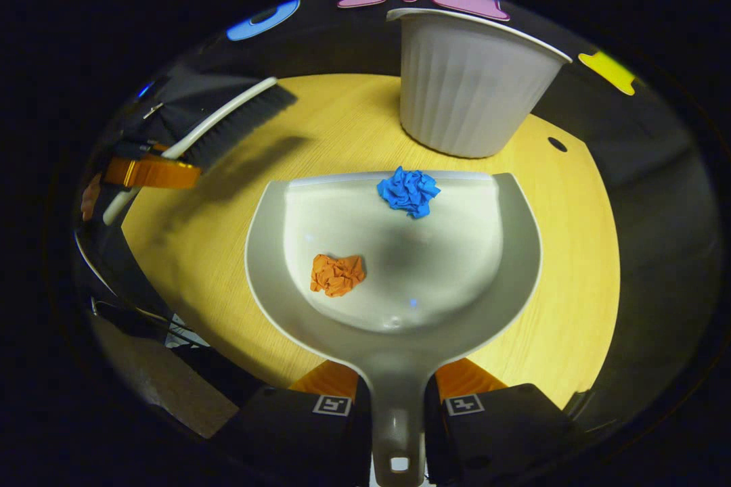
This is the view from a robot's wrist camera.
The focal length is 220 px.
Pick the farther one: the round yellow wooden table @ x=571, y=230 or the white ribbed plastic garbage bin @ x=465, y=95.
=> Depth comparison of the round yellow wooden table @ x=571, y=230 and the white ribbed plastic garbage bin @ x=465, y=95: the farther is the round yellow wooden table.
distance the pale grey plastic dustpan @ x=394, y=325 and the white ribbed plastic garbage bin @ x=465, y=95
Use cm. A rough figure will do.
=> The segment joining the pale grey plastic dustpan @ x=394, y=325 and the white ribbed plastic garbage bin @ x=465, y=95 has a length of 26 centimeters.
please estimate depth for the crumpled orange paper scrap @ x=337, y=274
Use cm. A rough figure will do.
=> The distance between the lens and the crumpled orange paper scrap @ x=337, y=274 is 16 centimeters.
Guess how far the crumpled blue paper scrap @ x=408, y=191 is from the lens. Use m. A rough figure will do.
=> The camera sees the crumpled blue paper scrap @ x=408, y=191 at a depth of 0.17 meters.
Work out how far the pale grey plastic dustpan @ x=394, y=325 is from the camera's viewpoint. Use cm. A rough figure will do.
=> The pale grey plastic dustpan @ x=394, y=325 appears at a camera distance of 15 centimeters.
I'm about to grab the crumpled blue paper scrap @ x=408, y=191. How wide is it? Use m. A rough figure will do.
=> The width across the crumpled blue paper scrap @ x=408, y=191 works out to 0.04 meters.
